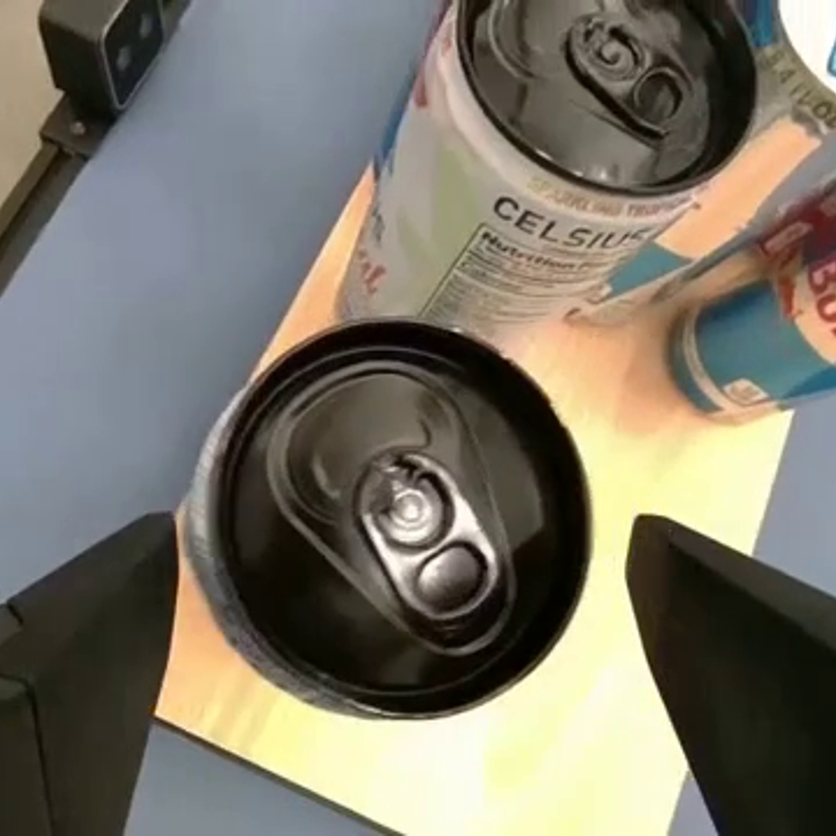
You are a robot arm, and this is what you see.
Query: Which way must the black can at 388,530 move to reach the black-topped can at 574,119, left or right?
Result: right
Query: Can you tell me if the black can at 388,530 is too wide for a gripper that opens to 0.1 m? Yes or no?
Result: no
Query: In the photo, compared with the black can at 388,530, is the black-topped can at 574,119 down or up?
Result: up
